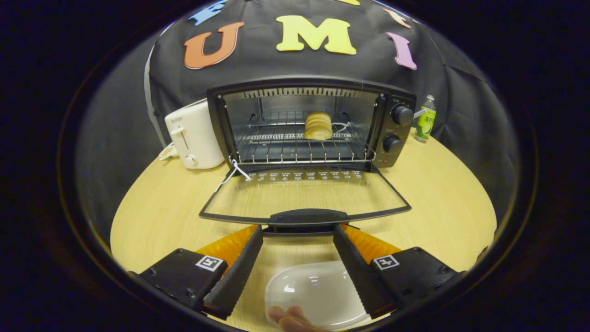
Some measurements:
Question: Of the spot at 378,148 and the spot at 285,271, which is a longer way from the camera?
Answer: the spot at 378,148

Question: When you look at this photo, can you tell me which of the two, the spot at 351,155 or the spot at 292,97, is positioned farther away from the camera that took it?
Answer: the spot at 292,97

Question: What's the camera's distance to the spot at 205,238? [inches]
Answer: 6.7 inches

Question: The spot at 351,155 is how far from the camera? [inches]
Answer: 10.2 inches

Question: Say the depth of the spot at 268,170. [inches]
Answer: 10.6 inches

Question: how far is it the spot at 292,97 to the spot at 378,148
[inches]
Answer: 11.0 inches

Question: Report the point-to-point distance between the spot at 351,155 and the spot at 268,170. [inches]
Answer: 6.1 inches

